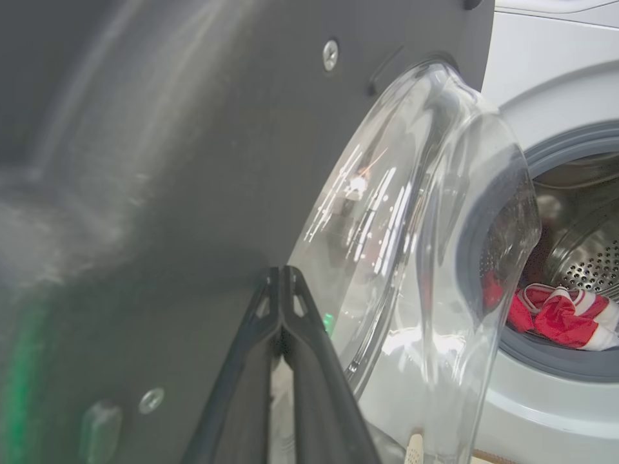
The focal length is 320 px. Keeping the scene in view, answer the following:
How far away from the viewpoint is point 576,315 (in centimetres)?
48.3

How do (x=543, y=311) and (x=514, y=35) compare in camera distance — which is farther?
(x=543, y=311)

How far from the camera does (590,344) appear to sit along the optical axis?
465mm

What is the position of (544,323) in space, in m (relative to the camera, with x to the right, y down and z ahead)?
(0.346, 0.136, 0.491)

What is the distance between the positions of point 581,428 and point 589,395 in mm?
50

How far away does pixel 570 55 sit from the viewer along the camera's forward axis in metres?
0.326

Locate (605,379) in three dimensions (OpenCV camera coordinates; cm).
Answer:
(38.2, 19.1, 42.4)

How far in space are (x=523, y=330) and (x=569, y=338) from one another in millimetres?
58

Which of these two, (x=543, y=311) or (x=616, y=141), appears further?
(x=543, y=311)

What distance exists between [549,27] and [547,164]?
0.144 metres

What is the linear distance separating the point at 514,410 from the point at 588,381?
10.5cm

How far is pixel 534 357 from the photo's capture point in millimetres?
463

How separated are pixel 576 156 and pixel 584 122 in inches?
1.47

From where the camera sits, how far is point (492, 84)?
35.7 cm

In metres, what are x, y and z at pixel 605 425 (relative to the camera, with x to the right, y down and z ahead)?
(0.397, 0.260, 0.437)

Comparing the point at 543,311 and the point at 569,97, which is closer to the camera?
the point at 569,97

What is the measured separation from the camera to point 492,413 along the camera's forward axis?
0.494 metres

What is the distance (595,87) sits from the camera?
33.4cm

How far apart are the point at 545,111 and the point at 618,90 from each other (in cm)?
6.4

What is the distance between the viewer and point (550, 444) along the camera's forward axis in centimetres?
46.6

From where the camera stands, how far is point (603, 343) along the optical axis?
0.462 meters
